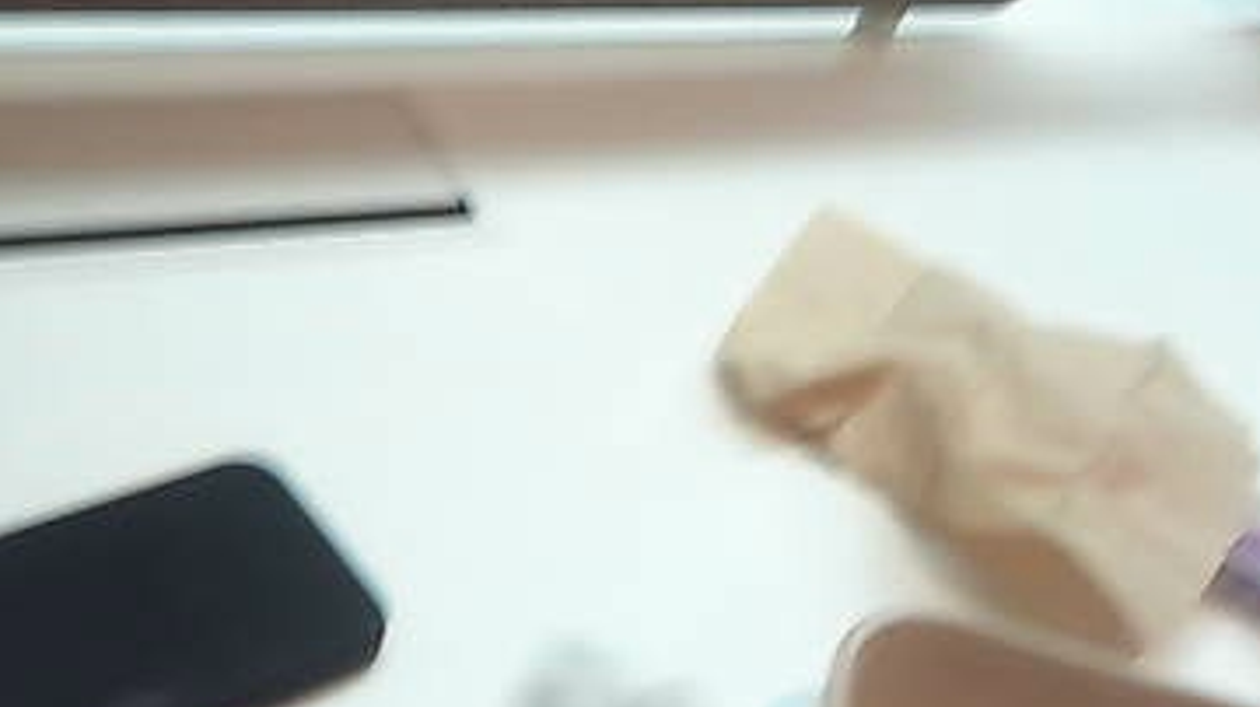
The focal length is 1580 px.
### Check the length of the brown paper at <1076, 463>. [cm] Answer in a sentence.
The longest side of the brown paper at <1076, 463> is approximately 20.6 cm.

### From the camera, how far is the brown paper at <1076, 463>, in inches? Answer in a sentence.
The z-distance from the camera to the brown paper at <1076, 463> is 22.3 in.

